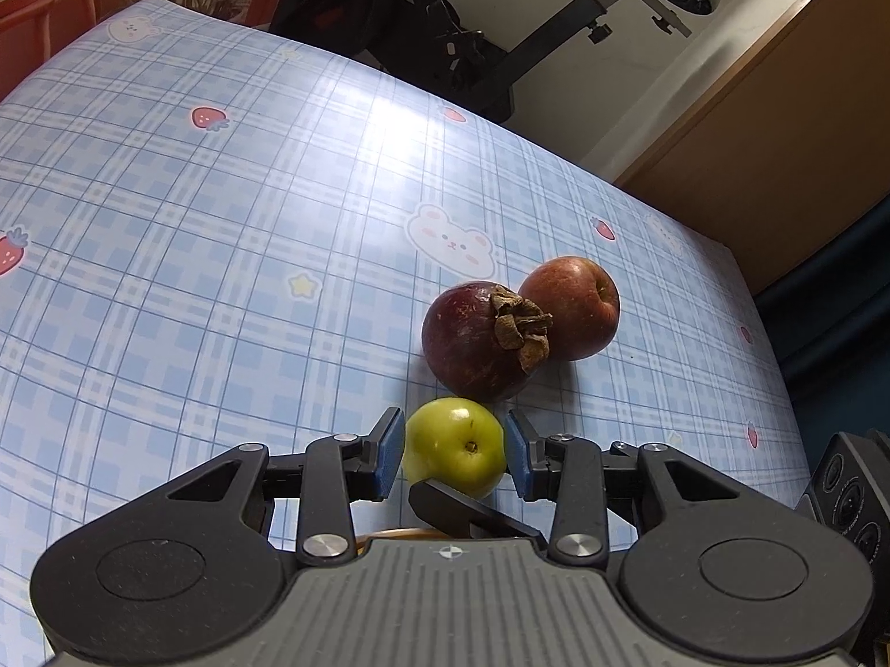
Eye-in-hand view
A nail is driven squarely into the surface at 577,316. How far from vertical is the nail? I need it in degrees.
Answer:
52
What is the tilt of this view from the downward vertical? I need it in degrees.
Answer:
40
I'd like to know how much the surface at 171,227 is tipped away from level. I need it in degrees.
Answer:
0
